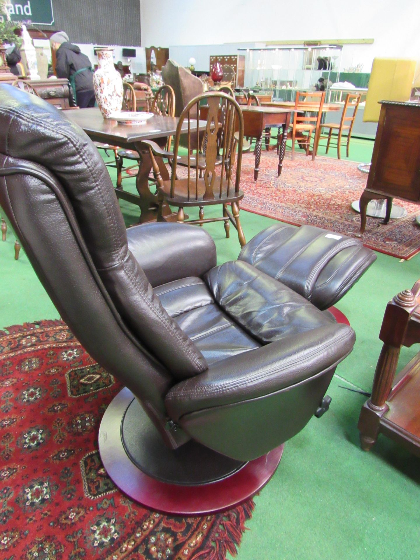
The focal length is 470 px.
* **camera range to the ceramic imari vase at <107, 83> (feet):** 9
